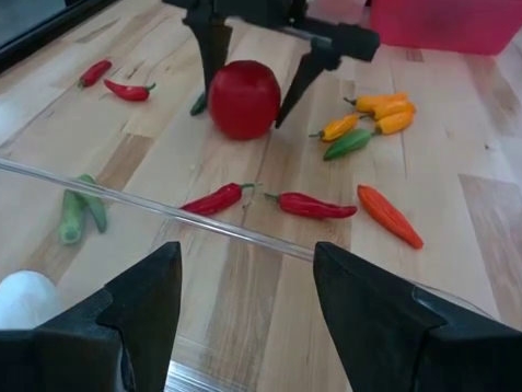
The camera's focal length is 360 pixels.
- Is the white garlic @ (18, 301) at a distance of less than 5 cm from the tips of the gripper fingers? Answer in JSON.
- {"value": false}
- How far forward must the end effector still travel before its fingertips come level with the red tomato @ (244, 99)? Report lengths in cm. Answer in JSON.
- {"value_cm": 20.8}
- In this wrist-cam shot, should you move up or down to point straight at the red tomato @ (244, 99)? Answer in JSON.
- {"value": "up"}
